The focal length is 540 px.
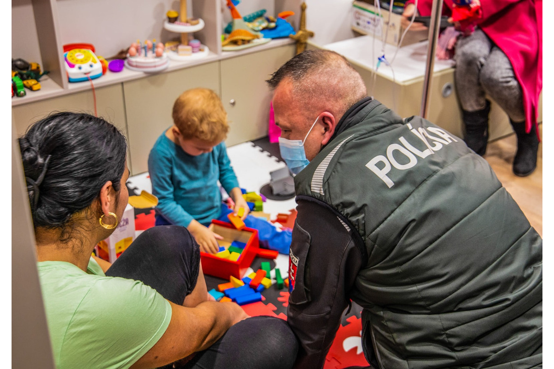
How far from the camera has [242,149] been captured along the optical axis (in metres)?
2.84

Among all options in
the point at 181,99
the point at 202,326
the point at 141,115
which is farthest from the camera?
the point at 141,115

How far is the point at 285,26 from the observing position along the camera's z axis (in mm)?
2814

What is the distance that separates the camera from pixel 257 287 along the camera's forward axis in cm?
189

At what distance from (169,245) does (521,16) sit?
2.05 m

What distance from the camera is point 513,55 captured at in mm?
2521

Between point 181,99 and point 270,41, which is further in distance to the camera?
point 270,41

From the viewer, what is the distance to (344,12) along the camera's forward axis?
2.97 meters

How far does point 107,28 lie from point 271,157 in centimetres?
99

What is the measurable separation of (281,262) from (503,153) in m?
1.53

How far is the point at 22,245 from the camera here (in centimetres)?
42

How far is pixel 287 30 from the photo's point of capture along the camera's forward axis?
2812 millimetres

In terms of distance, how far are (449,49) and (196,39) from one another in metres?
1.28

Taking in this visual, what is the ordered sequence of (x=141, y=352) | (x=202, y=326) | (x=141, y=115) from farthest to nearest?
(x=141, y=115) → (x=202, y=326) → (x=141, y=352)

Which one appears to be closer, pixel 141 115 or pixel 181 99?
pixel 181 99

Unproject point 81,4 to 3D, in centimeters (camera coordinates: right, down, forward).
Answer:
(-86, -79, 236)

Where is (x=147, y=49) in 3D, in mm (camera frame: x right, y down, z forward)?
(-594, -623, 2465)

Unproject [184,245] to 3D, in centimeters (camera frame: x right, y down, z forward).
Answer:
(-25, 16, 144)

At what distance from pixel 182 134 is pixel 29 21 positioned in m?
0.94

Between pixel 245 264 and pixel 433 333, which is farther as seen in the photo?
pixel 245 264

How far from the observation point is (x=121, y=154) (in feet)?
3.66

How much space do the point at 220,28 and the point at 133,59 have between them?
442 mm

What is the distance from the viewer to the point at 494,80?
100.0 inches
